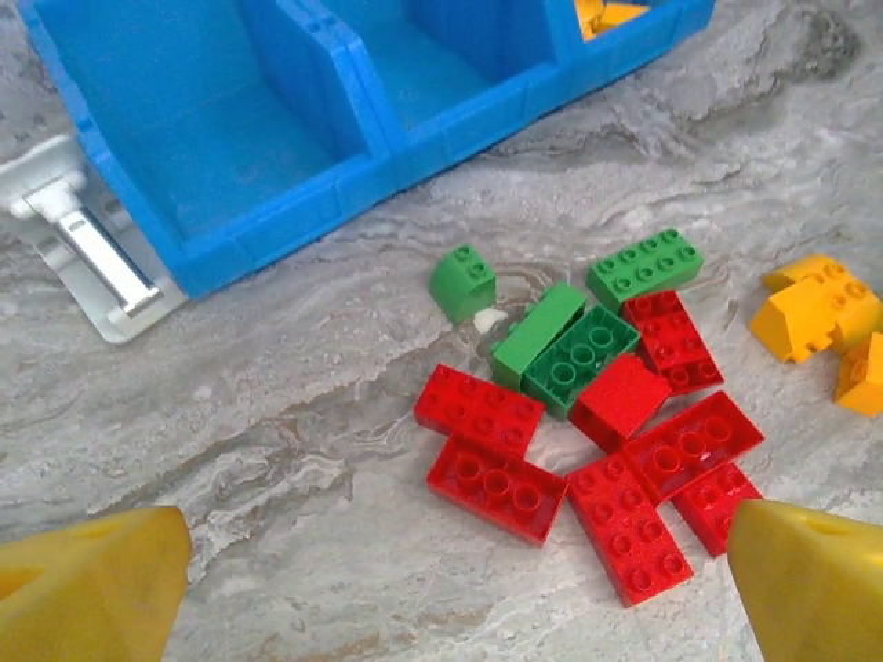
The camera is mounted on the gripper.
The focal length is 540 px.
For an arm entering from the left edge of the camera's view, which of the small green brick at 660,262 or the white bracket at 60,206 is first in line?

the white bracket

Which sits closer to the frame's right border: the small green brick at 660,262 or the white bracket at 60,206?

the small green brick

